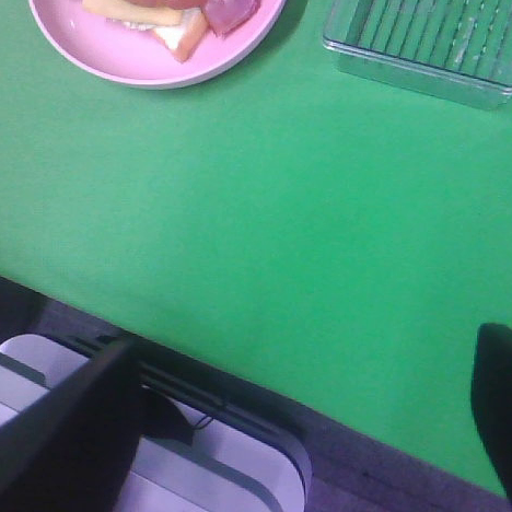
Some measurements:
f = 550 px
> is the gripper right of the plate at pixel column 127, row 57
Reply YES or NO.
YES.
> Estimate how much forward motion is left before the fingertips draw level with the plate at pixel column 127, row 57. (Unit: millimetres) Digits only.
341
